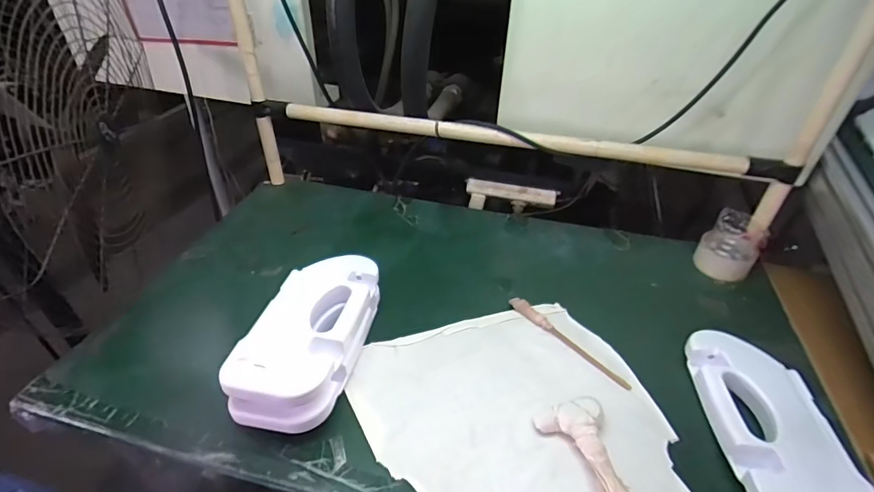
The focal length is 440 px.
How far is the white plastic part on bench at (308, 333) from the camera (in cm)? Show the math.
Opposite edges: (349, 254), (256, 428)
True size ≈ 26.3 cm
Apparent size = √((349 - 256)² + (428 - 254)²) = 197 px
Distance from the camera = focal length × true size / apparent size = 440 × 26.3 / 197 = 58.7 cm
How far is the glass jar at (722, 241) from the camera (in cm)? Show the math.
Opposite edges: (749, 214), (710, 278)
True size ≈ 12.8 cm
Apparent size = √((749 - 710)² + (278 - 214)²) = 75 px
Distance from the camera = focal length × true size / apparent size = 440 × 12.8 / 75 = 75.1 cm
